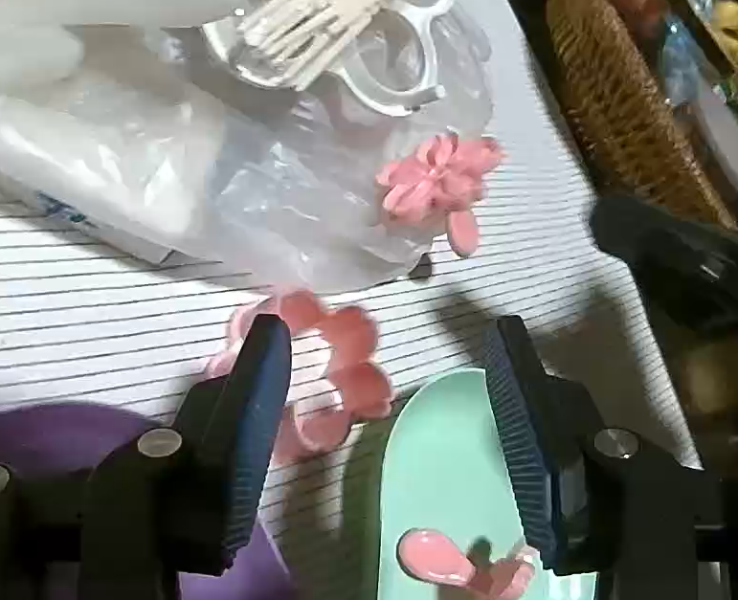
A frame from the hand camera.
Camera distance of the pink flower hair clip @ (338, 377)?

Roughly 20.1 cm from the viewpoint.

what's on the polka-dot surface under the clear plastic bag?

It's striped, not polka-dot

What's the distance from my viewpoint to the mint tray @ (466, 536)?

About 21.0 cm from the camera.

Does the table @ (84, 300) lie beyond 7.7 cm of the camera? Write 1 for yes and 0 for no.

1

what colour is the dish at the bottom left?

The dish at the bottom left is purple.

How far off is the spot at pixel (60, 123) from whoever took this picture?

Maybe 13.5 cm.

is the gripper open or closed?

Open, jaws apart

